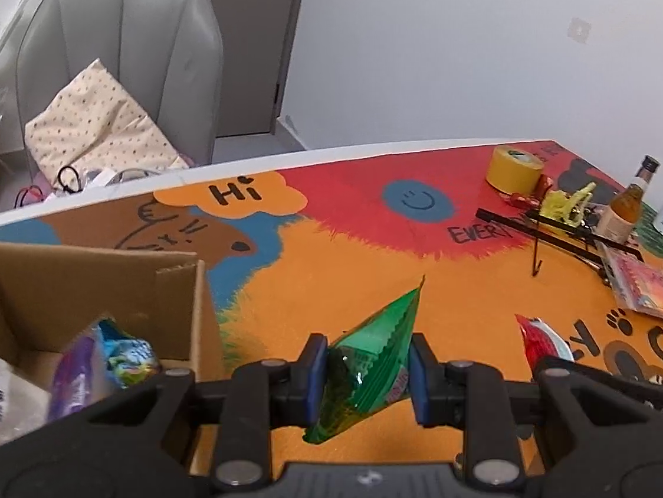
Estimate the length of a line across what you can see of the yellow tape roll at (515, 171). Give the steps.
Real span ≈ 7.4 cm
Opposite edges: (490, 162), (537, 181)
Apparent span = √((537 − 490)² + (181 − 162)²) = 51 px
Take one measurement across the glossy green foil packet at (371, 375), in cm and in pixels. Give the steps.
Real span ≈ 2.7 cm
Opposite edges: (345, 334), (390, 404)
Apparent span = √((390 − 345)² + (404 − 334)²) = 83 px
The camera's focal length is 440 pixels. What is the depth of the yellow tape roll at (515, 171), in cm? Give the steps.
Depth = focal length × real span ÷ apparent span = 440 × 7.4 ÷ 51 = 63.8 cm
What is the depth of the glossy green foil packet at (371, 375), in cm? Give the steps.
Depth = focal length × real span ÷ apparent span = 440 × 2.7 ÷ 83 = 14.3 cm
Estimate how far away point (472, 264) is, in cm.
46.4
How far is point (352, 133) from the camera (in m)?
1.645
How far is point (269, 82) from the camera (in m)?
1.987
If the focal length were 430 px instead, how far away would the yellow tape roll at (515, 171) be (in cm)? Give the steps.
Depth = focal length × real span ÷ apparent span = 430 × 7.4 ÷ 51 = 62.4 cm
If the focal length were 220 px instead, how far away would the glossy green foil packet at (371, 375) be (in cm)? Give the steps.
Depth = focal length × real span ÷ apparent span = 220 × 2.7 ÷ 83 = 7.2 cm
